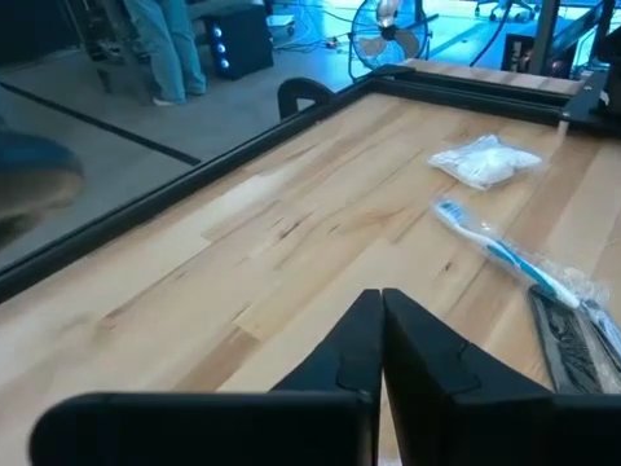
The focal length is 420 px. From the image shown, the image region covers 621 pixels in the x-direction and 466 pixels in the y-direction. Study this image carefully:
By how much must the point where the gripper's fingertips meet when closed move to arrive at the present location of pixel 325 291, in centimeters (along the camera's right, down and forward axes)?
(-0.7, 2.9, 24.2)

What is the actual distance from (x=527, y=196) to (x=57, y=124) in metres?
3.586

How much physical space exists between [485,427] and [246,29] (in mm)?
3983

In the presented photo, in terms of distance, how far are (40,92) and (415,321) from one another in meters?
4.698

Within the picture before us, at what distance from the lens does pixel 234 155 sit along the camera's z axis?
0.538m

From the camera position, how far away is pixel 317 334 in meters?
0.316

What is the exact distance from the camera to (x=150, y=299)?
1.215ft

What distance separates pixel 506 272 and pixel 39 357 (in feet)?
1.230

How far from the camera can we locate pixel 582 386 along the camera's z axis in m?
0.249

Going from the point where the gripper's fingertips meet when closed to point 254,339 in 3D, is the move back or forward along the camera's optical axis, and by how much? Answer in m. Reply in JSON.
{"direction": "forward", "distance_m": 0.212}

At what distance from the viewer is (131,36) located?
3.200 m

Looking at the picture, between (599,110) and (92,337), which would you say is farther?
(599,110)

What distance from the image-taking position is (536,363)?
26.9 centimetres

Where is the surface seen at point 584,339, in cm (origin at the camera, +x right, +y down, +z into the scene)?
(19.1, 7.5, 27.5)

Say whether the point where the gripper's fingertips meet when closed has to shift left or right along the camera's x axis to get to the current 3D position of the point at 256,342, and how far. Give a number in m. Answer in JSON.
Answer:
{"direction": "left", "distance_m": 0.059}

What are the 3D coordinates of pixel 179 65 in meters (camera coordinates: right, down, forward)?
(-0.951, -1.222, 3.152)

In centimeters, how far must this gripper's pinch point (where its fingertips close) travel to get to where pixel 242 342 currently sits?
23.1

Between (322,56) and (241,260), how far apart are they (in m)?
3.962

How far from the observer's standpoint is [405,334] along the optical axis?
77 mm

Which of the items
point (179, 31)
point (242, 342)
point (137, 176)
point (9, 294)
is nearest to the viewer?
point (242, 342)

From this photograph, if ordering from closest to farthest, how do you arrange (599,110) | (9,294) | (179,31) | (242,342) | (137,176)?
(242,342) < (9,294) < (599,110) < (137,176) < (179,31)

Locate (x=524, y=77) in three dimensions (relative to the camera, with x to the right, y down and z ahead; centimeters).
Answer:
(36.3, -26.5, 68.0)

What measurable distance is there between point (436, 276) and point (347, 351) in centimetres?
29.5

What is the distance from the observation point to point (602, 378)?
25.1cm

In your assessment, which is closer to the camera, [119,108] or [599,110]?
[599,110]

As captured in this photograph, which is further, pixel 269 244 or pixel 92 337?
pixel 269 244

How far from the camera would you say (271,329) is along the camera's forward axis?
325 millimetres
